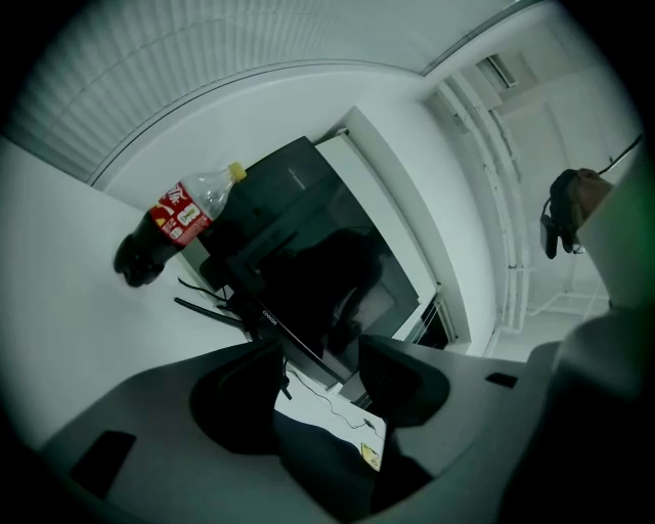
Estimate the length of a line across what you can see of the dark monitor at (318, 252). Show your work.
Real size: about 38.2 cm
Endpoints: (254, 313), (364, 211)
Size in the image = sqrt((364 - 254)^2 + (313 - 211)^2) = 150 px
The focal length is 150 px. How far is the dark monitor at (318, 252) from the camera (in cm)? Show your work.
Depth = focal length * real size / size in the image = 150 * 38.2 / 150 = 38.2 cm
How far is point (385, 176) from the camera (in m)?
0.856
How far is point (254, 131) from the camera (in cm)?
40.7
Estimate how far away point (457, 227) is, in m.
0.970
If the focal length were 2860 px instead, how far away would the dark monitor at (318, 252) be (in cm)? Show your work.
Depth = focal length * real size / size in the image = 2860 * 38.2 / 150 = 728.3 cm
